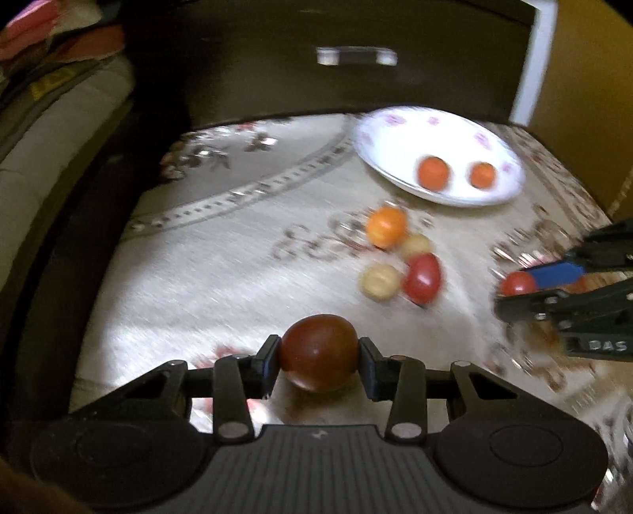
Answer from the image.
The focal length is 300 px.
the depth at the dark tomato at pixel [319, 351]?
0.125 meters.
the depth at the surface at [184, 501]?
0.037 meters.
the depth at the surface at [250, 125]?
0.342 meters.
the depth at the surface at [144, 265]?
0.218 meters.
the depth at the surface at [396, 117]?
0.309 meters.
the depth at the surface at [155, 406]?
0.061 meters.
